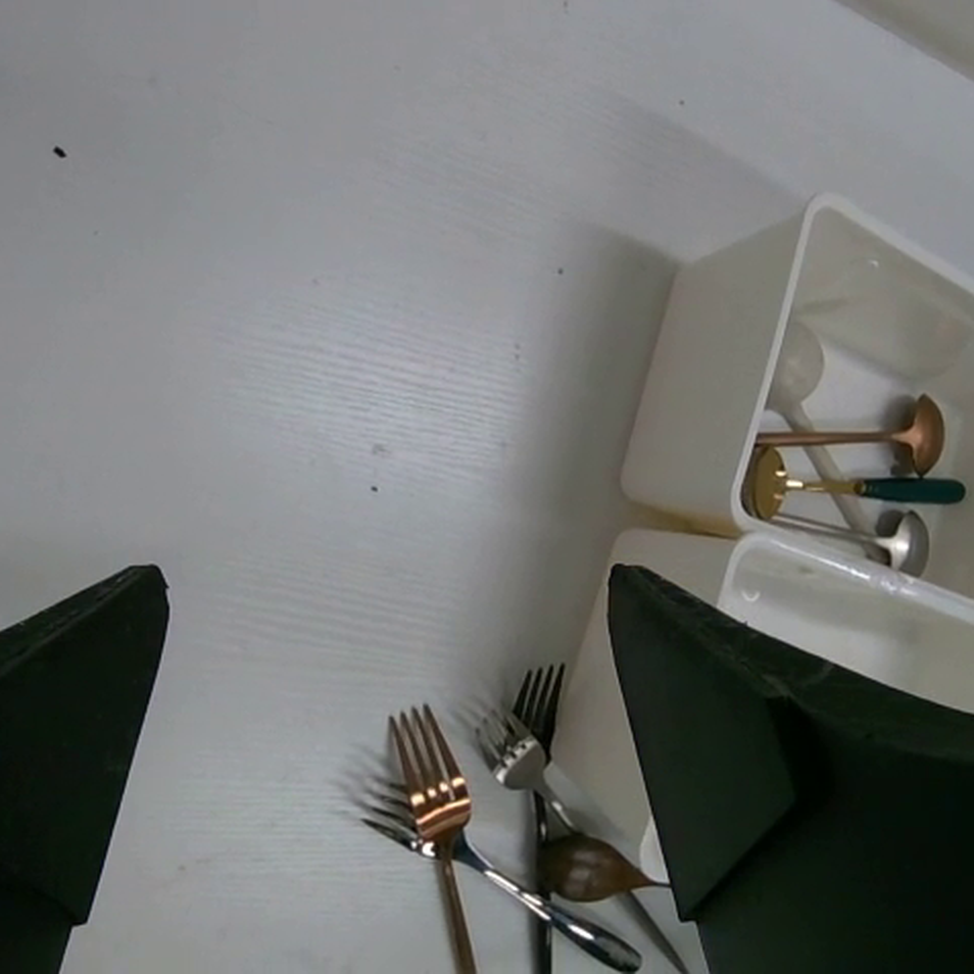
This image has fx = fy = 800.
Q1. Determine whether the copper fork at column 431, row 774 is within 98 mm of the end-effector fingertips.
(A) No
(B) Yes
A1. (A) No

Q2. Tell me the gap between the fingertips and the copper spoon at column 921, row 442.
(A) 432 mm
(B) 230 mm
A2. (A) 432 mm

